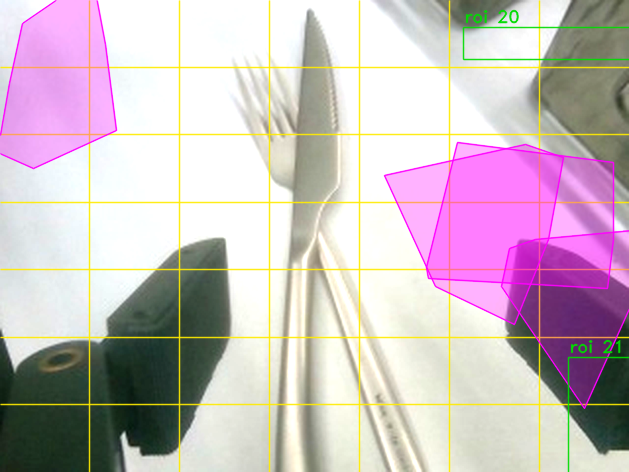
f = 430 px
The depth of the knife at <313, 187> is 18.4 cm.
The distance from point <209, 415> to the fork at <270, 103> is 14.3 cm.
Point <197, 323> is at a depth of 8.2 cm.
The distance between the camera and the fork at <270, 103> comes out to 20.9 cm.
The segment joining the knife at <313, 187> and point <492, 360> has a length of 9.9 cm.
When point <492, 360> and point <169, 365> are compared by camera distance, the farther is point <492, 360>.
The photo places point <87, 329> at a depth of 19.3 cm.
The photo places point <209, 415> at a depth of 17.3 cm.
